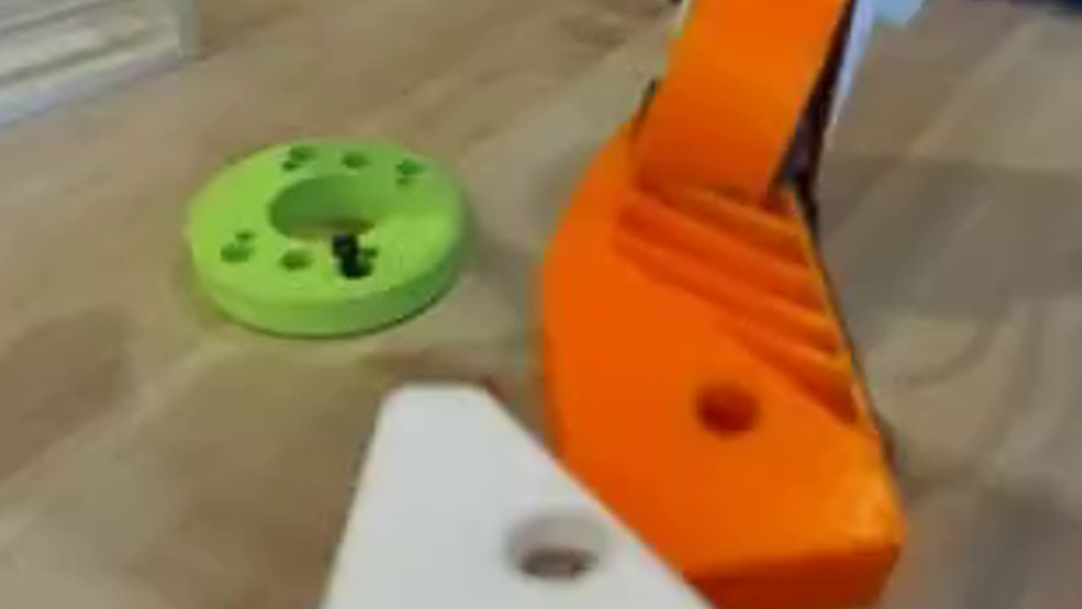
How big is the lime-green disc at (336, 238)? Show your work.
True span ≈ 8.6 cm
Endpoints: (187, 238), (463, 238)
Span in the image = 463 - 187 = 276 px
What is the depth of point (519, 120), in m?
0.508
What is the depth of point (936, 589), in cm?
34.6
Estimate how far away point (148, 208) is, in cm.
44.5
